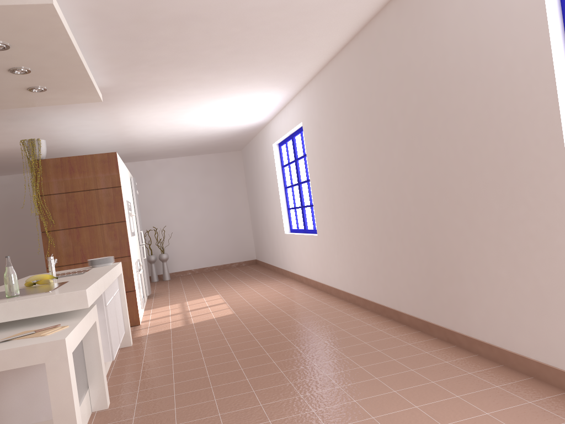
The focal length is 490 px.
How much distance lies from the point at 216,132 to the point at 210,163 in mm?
2568

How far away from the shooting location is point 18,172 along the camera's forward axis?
9437 mm

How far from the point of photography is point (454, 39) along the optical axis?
293cm

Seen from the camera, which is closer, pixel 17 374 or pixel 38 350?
pixel 38 350

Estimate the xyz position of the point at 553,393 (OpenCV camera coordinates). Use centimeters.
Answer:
(133, 90, 241)

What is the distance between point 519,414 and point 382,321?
2.03 meters

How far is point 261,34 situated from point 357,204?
182 centimetres

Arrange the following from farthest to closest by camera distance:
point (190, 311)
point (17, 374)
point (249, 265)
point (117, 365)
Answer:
point (249, 265) > point (190, 311) > point (117, 365) > point (17, 374)

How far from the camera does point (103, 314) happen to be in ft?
11.8

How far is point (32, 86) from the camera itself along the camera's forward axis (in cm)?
400

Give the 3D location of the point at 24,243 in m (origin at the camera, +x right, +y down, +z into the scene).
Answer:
(-5.08, 0.62, 9.64)

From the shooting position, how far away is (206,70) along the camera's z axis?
4673 millimetres

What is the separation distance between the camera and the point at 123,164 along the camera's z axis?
21.1 ft

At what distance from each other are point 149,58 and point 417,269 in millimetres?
2786

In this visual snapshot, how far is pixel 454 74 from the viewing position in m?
2.98

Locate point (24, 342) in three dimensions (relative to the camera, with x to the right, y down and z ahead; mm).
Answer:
(-1167, 591, 2214)

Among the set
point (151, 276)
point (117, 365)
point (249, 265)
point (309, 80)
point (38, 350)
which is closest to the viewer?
point (38, 350)

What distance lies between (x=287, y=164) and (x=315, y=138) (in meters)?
1.82

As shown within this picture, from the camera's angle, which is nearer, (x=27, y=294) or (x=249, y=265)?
(x=27, y=294)

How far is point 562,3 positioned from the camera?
2.26 metres

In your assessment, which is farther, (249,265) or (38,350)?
(249,265)

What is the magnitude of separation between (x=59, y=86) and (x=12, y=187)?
6.52 meters

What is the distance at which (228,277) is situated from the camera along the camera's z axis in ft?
29.4
